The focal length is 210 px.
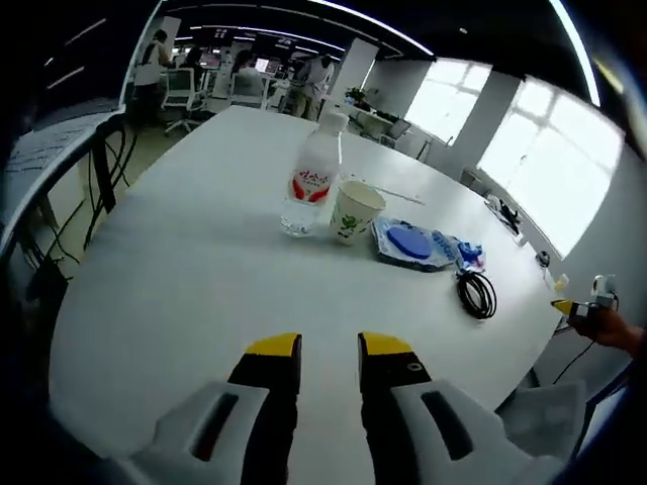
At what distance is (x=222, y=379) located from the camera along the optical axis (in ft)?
0.47

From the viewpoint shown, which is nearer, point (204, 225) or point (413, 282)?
point (204, 225)

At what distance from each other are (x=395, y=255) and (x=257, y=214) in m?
0.23

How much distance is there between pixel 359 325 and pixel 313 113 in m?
2.90

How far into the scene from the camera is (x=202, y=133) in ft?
1.55

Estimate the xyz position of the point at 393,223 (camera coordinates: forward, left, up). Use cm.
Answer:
(43.0, -13.2, 3.5)

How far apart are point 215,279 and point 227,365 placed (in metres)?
0.10

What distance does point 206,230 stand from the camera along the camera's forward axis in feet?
0.84

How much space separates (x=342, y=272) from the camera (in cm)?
29.3

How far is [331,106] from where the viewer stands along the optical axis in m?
2.68

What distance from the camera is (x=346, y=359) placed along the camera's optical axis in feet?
0.66

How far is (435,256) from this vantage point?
1.313ft

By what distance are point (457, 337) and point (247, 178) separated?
1.535 ft

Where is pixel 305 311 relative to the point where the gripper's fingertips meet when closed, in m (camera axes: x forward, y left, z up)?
(0.105, 0.025, -0.029)

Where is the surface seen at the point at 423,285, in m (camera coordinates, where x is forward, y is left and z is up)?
(0.333, -0.158, -0.076)

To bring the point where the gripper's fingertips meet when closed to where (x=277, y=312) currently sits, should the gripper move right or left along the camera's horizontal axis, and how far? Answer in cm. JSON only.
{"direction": "left", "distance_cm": 5.4}

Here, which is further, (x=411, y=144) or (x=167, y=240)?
(x=411, y=144)

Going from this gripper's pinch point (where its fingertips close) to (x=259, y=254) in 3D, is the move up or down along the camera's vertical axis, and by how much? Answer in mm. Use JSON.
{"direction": "up", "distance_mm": 33}

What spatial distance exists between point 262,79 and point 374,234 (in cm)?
246.6

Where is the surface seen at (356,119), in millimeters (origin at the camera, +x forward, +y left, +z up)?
(3239, -451, 2085)

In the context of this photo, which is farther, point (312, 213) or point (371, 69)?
point (371, 69)

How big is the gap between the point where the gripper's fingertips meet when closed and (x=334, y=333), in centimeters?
11.0

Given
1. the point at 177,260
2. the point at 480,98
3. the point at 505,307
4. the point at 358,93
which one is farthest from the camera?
the point at 358,93

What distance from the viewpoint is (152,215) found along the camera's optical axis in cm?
23.2

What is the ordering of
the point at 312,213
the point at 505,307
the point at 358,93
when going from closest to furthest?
the point at 312,213, the point at 505,307, the point at 358,93

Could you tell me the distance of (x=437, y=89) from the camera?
3.08 meters

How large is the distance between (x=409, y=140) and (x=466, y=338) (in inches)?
142.49
